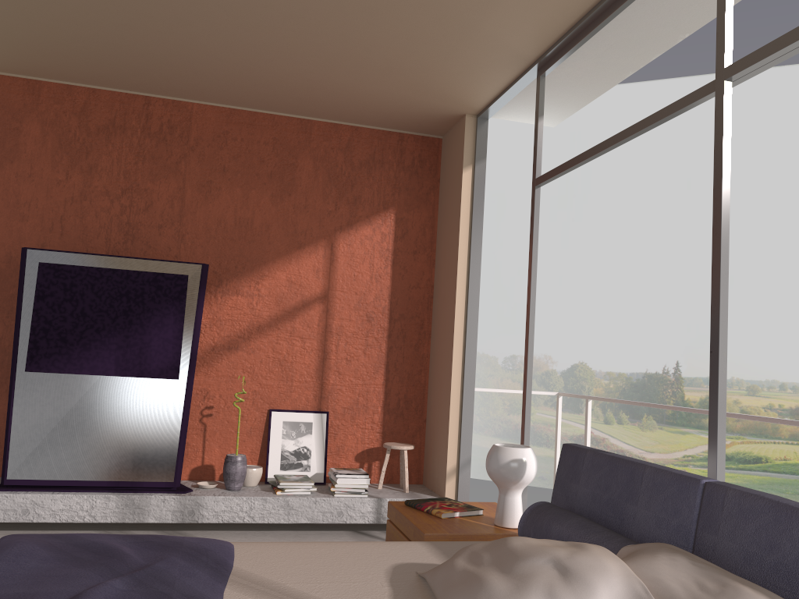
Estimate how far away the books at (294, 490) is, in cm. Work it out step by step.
Endpoints: (273, 490), (316, 489)
Physical size: about 31.0 cm
Size in pixels = sqrt((316 - 273)^2 + (490 - 489)^2) = 43 px
Focal length: about 690 px
Depth = focal length * physical size / size in pixels = 690 * 31.0 / 43 = 497.4 cm
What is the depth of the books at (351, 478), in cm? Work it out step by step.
Endpoints: (328, 475), (369, 477)
Physical size: about 30.5 cm
Size in pixels = sqrt((369 - 328)^2 + (477 - 475)^2) = 41 px
Depth = focal length * physical size / size in pixels = 690 * 30.5 / 41 = 513.3 cm
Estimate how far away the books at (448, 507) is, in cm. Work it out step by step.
Endpoints: (412, 507), (480, 508)
Physical size: about 31.7 cm
Size in pixels = sqrt((480 - 412)^2 + (508 - 507)^2) = 68 px
Depth = focal length * physical size / size in pixels = 690 * 31.7 / 68 = 321.7 cm
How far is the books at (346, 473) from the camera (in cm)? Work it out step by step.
Endpoints: (328, 471), (368, 474)
Physical size: about 29.1 cm
Size in pixels = sqrt((368 - 328)^2 + (474 - 471)^2) = 40 px
Depth = focal length * physical size / size in pixels = 690 * 29.1 / 40 = 502.0 cm
